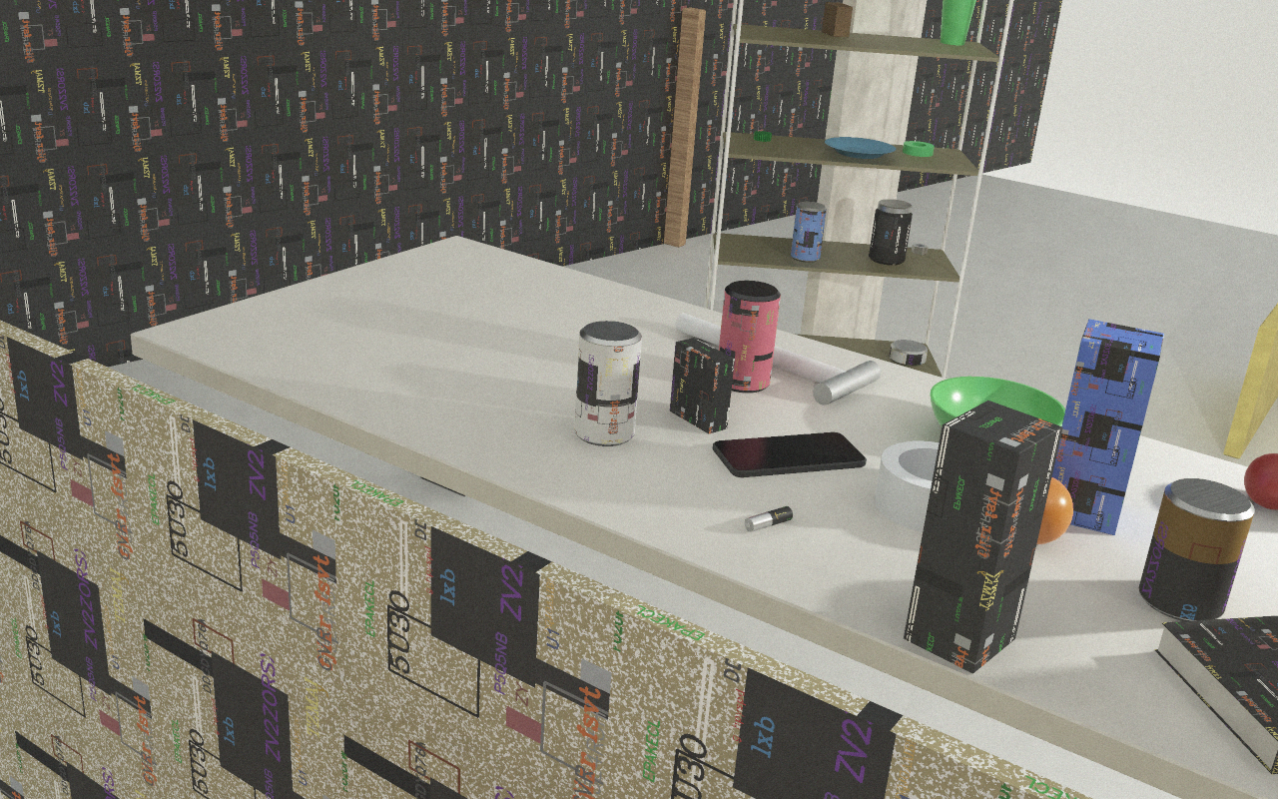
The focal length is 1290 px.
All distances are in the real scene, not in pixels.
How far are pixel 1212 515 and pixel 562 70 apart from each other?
313.5cm

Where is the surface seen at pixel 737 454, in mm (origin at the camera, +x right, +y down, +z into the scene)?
(104, 59, 1367)

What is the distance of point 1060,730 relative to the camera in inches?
39.74

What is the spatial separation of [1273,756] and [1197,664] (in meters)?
0.10

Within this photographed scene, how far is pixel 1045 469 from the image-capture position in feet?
3.34

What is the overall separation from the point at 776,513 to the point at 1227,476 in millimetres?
547

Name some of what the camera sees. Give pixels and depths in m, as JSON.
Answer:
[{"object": "battery", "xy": [768, 518], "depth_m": 1.237}]

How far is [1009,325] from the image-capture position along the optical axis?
400.1cm

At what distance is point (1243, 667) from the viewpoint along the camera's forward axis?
103.3 centimetres

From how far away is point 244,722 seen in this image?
1.24 m

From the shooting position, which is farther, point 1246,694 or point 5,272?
point 5,272

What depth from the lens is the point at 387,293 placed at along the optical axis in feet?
5.81

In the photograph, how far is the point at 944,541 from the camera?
103.2 centimetres

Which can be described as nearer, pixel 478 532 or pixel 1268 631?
pixel 478 532

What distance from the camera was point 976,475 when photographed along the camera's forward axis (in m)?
0.99

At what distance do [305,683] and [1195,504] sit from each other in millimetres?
799

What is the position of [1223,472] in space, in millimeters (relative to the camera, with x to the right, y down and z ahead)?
(649, 81, 1429)

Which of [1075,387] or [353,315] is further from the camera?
[353,315]
